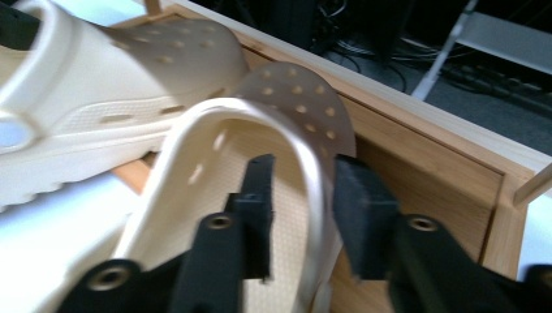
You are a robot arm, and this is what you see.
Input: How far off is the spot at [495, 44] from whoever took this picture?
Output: 1437 millimetres
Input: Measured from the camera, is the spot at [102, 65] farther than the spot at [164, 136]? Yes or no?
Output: no
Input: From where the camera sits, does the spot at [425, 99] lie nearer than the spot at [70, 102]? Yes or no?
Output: no
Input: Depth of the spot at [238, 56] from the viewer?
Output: 220 millimetres
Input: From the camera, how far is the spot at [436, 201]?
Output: 219 millimetres
